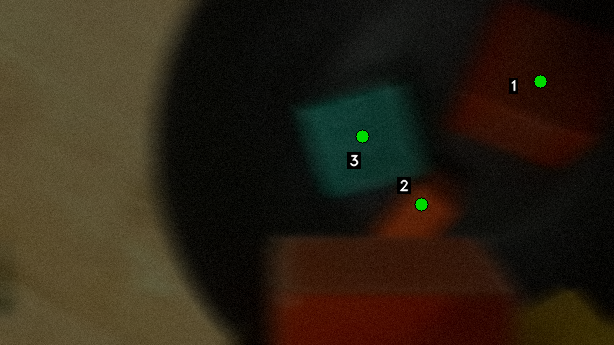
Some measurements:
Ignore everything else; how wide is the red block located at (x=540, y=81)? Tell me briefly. 4.1 cm or so.
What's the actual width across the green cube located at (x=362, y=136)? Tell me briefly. Around 3.7 cm, I'd say.
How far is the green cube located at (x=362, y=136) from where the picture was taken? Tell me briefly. 27.1 cm.
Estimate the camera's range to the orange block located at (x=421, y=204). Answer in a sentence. The orange block located at (x=421, y=204) sits about 27.3 cm away.
